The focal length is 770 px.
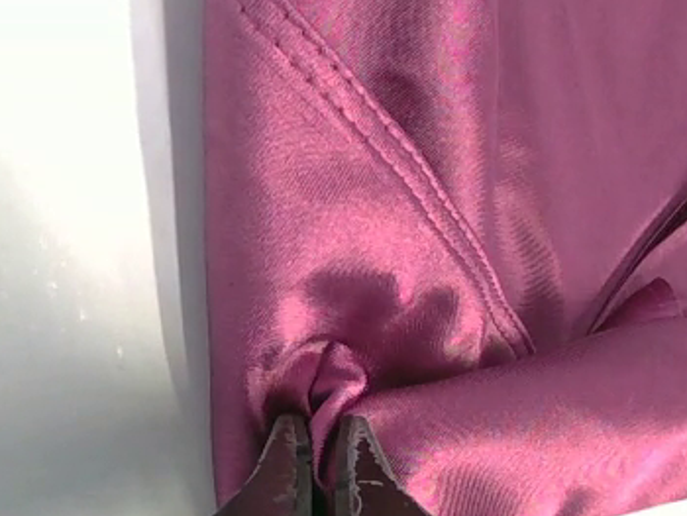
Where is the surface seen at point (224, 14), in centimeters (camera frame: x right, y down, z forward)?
(-1.8, -3.7, 12.0)

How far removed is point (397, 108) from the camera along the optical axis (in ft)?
0.491

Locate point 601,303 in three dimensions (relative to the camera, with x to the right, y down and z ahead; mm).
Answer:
(70, 12, 213)

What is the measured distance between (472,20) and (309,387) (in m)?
0.077

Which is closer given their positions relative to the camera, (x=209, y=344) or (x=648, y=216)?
(x=209, y=344)

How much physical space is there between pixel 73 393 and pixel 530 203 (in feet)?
0.374

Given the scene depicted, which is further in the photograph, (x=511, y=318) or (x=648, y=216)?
(x=648, y=216)

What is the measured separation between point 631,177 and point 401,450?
123 millimetres

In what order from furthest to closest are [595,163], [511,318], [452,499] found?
[595,163] → [511,318] → [452,499]

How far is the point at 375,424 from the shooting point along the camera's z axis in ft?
0.461

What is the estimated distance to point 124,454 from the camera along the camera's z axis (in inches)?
5.08

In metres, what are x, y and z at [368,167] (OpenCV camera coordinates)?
(0.004, -0.016, 0.135)

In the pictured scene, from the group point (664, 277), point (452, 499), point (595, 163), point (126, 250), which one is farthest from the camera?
point (664, 277)

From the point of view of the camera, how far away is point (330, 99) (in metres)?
0.126

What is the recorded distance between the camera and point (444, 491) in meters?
0.146

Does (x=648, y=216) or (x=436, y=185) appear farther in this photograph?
(x=648, y=216)

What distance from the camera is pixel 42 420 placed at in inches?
4.66

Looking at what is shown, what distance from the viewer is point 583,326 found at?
0.679 feet

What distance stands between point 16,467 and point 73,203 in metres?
0.042

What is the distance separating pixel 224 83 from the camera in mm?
122

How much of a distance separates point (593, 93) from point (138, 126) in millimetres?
129

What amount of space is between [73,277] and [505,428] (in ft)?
0.288

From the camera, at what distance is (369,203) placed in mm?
138
